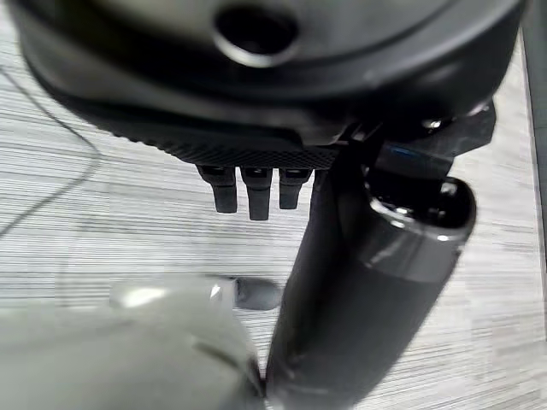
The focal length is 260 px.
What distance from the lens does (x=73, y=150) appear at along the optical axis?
51.5 centimetres

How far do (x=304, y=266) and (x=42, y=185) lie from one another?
635 mm

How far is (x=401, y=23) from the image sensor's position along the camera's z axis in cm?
3.6

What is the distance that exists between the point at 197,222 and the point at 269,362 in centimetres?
51.8

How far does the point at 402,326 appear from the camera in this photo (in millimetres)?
60

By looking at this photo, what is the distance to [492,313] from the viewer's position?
0.914m

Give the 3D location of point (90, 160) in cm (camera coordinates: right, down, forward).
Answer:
(-39.0, -10.9, 52.2)

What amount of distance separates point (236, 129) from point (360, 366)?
2.72 inches

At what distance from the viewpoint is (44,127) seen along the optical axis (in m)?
0.503

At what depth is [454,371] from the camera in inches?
31.68

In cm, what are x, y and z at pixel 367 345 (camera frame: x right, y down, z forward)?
(2.1, 3.3, 6.5)

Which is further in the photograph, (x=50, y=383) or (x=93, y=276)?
(x=93, y=276)

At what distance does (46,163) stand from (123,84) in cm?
62.5

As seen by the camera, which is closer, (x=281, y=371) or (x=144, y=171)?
(x=281, y=371)

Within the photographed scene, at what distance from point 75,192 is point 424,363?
981 mm

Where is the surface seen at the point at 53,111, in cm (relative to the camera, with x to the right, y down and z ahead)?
(-45.4, -20.2, 50.8)

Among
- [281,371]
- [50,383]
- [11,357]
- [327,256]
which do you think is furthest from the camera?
[11,357]

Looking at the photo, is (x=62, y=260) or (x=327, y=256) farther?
(x=62, y=260)

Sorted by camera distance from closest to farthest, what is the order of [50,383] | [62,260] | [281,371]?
[281,371], [50,383], [62,260]

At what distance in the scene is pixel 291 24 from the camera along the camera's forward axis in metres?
0.041

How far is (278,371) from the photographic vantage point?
3.54 inches

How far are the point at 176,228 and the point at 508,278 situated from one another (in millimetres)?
1171

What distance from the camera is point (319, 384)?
78mm
